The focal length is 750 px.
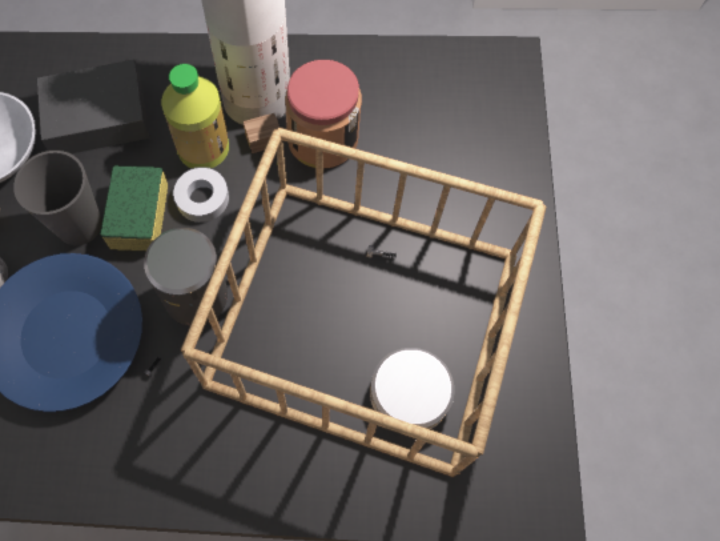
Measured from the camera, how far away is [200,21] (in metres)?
2.040

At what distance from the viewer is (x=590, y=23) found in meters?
2.080

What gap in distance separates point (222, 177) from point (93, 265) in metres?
0.183

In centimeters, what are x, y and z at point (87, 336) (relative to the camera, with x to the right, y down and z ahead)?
(-30.7, 7.4, 81.6)

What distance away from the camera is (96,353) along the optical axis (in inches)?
31.85

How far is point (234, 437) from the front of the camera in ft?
2.581

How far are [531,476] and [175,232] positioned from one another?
1.445ft

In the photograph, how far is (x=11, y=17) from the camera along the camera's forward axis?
202.4cm

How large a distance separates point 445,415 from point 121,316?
0.368m

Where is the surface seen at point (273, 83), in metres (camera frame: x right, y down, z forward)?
(-0.101, -0.219, 0.868)

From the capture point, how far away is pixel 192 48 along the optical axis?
97.6cm

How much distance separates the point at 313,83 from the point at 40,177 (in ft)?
1.065

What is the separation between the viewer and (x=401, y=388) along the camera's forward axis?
78.1cm

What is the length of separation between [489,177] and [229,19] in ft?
1.185

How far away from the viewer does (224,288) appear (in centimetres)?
81.2

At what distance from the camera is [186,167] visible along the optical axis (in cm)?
90.8

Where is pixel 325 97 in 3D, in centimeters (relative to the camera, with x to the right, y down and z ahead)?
(-3.9, -19.0, 82.6)

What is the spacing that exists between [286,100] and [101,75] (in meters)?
0.252
